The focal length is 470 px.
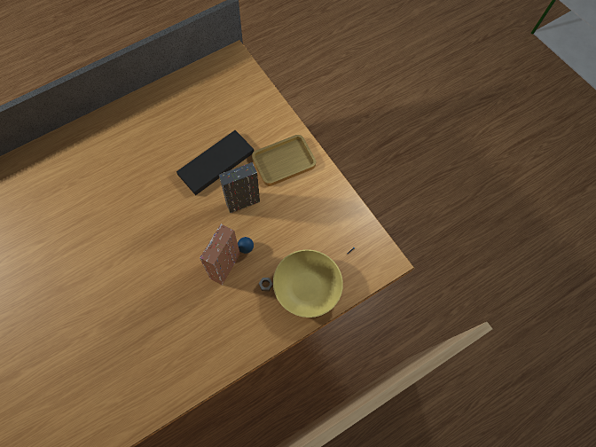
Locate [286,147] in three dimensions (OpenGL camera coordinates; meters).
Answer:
(-0.034, 0.226, -1.397)

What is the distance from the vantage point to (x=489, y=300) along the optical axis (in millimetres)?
1880

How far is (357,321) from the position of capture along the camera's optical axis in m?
1.827

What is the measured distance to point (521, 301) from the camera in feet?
6.179

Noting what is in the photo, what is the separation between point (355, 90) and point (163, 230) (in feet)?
4.346

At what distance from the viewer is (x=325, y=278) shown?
4.078ft

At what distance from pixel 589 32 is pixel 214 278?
2.306m

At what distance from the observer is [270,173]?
1362mm

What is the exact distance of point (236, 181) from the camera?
1163mm

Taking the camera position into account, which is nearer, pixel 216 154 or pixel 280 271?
pixel 280 271

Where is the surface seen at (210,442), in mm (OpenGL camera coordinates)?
(-310, -774, -1643)

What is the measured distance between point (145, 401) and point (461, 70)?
79.62 inches

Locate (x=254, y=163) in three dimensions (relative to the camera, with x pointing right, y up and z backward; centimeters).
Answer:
(-12.6, 17.5, -136.4)

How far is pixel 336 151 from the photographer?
2.114 m

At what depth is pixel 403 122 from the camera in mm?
2182

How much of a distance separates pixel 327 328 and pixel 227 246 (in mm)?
835

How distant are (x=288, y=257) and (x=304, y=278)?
0.073 metres

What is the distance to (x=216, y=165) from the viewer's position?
4.410 feet

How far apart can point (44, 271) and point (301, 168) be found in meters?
0.765
